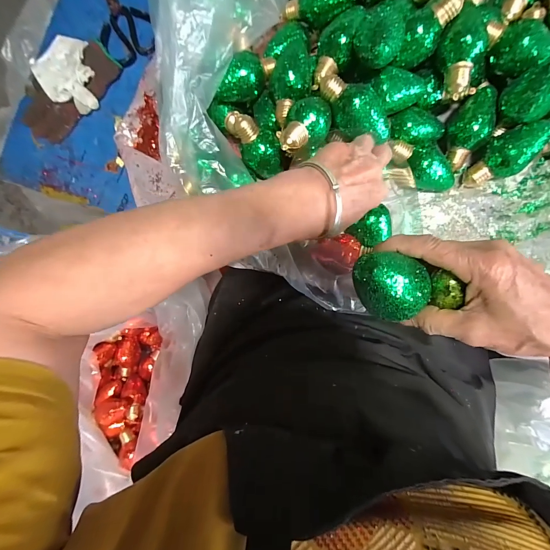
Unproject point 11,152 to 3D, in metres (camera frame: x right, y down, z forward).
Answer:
(-0.459, -0.213, 0.501)

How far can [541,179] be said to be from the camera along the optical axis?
377mm

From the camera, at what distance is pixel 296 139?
319 mm

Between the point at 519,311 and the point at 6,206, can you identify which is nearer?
the point at 519,311

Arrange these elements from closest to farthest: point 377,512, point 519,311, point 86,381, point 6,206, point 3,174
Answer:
point 377,512
point 519,311
point 3,174
point 86,381
point 6,206

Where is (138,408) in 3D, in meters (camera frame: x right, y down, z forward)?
(-0.290, 0.284, 0.614)

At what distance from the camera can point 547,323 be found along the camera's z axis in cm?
17.6

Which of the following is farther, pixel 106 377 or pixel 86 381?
pixel 106 377

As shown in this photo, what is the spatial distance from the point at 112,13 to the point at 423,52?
517mm

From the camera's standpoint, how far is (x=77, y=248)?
0.552 feet

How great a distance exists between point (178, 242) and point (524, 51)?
1.402 ft

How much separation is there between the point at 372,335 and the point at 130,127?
48.0 cm

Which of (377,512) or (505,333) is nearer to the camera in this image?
(377,512)

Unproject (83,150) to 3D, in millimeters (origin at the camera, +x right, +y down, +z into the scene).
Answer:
(-320, -208, 482)

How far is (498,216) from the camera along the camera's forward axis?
1.240 ft

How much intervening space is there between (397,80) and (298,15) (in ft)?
0.59

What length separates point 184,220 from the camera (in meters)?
0.19

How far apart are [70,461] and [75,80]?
22.72 inches

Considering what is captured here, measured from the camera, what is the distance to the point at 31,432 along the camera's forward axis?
0.14 m

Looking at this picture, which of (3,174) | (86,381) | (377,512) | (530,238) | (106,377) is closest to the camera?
(377,512)

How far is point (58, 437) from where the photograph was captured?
0.477 feet

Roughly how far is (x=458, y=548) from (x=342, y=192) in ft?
0.69

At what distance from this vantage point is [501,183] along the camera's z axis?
0.38 meters
